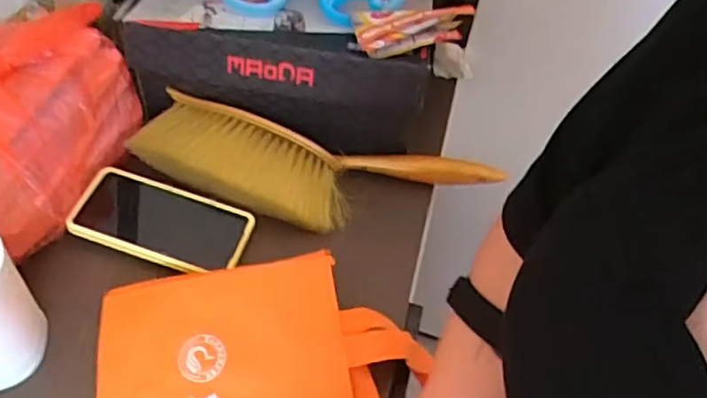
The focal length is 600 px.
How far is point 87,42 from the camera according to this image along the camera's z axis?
589 millimetres

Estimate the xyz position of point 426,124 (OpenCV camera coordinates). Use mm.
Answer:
(95, -100, 802)

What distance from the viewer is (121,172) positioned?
23.75 inches

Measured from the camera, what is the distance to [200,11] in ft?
2.033

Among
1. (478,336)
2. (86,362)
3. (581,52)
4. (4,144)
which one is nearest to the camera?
(478,336)

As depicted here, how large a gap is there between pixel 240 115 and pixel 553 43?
0.452m

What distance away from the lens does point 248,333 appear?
0.507m

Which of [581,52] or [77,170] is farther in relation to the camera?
[581,52]

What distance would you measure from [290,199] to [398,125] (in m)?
0.150

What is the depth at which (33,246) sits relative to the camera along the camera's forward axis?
21.08 inches

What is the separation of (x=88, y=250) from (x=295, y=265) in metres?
0.205

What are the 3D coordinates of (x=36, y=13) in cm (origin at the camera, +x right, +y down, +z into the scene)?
(-32.9, -19.2, 59.3)

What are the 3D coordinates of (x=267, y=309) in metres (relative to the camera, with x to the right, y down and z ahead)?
(-0.074, 0.093, 0.513)

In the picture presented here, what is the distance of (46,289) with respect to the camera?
550mm

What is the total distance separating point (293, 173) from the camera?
615 mm

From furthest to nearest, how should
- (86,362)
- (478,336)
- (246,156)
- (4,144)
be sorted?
1. (246,156)
2. (86,362)
3. (4,144)
4. (478,336)

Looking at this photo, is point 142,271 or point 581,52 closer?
point 142,271

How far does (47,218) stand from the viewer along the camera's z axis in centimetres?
53.2

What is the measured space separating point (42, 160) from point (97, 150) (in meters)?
0.077

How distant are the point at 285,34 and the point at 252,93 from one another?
0.071 m

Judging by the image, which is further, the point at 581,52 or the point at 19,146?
the point at 581,52

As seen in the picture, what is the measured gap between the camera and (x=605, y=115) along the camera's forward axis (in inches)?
12.90

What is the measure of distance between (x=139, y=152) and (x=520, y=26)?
0.506 meters
